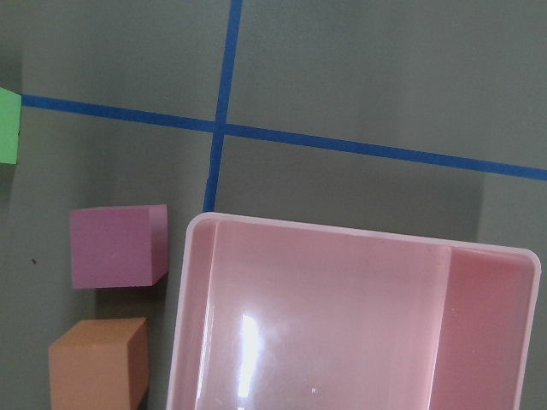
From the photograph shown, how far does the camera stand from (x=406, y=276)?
0.377m

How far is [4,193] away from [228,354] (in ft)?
0.821

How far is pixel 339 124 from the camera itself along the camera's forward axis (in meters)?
0.368

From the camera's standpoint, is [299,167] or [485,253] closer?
[485,253]

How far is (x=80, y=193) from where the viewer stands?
0.356m

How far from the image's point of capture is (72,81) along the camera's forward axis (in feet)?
1.150

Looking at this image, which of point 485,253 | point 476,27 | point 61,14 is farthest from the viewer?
point 476,27

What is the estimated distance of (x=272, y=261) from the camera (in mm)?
369

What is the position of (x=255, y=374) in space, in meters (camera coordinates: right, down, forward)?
(-0.017, 0.162, 0.374)

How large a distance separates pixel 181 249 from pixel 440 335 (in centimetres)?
26.1

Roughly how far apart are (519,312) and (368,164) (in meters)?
0.170

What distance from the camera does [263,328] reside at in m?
0.372

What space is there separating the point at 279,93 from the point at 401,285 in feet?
0.705

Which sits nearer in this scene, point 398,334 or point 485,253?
point 485,253

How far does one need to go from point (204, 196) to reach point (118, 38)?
15.9 cm

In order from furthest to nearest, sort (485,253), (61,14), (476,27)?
(476,27) → (61,14) → (485,253)

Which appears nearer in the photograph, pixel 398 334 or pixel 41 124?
pixel 41 124

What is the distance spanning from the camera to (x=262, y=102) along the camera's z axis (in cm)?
36.2

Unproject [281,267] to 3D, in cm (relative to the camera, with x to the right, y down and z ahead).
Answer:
(0.7, 6.0, 37.0)

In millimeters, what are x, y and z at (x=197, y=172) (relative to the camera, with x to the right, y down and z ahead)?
(-70, -29, 362)

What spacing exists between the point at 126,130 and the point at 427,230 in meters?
0.296

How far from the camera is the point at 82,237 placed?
0.298 m

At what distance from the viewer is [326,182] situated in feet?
1.214
